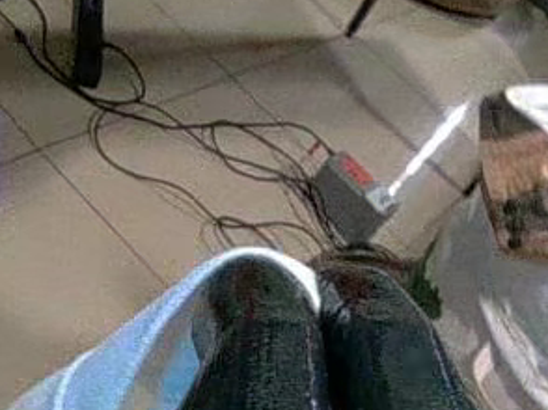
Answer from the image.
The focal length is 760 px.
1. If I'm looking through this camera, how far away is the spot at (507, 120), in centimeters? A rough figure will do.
Approximately 59 cm.
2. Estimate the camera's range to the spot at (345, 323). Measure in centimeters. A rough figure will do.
Approximately 8 cm.
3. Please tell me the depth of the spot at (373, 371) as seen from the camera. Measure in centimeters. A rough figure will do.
Approximately 7 cm.
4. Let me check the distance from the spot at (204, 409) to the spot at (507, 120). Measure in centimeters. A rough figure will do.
Approximately 56 cm.
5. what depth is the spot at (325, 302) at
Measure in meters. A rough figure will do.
Approximately 0.09 m.
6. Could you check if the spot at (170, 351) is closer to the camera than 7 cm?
No.
